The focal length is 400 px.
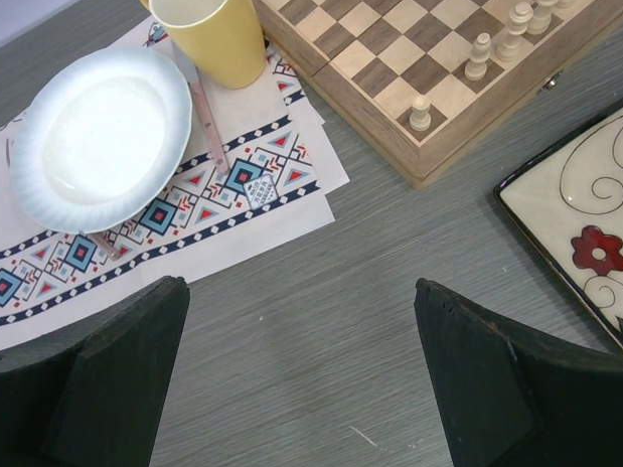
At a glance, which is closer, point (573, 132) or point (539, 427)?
point (539, 427)

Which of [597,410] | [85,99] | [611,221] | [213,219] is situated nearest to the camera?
[597,410]

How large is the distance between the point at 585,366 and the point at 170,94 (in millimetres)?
407

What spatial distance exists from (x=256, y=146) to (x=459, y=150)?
18.8 cm

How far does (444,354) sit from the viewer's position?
119 millimetres

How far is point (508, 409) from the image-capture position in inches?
3.24

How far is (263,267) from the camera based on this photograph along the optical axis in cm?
35.6

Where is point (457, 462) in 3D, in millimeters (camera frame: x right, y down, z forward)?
(41, 65, 110)

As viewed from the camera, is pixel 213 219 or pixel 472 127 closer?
pixel 472 127

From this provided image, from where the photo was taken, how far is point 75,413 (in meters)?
0.076

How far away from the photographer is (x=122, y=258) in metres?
0.392

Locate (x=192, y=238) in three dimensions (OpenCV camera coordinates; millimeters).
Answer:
(-114, 4, 380)

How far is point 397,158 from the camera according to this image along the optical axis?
1.077ft

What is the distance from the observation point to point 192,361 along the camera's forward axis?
35.0 cm

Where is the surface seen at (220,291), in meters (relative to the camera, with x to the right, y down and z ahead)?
(-0.083, 0.053, 0.360)

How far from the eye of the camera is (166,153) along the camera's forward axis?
375mm

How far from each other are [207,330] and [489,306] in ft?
0.781

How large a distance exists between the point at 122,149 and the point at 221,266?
0.572 ft

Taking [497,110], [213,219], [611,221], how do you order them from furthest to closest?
[213,219] > [497,110] > [611,221]

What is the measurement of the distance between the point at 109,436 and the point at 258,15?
1.354ft

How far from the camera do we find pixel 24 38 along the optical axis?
0.523 metres

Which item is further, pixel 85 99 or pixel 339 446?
pixel 85 99

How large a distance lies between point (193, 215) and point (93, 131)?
0.530 feet
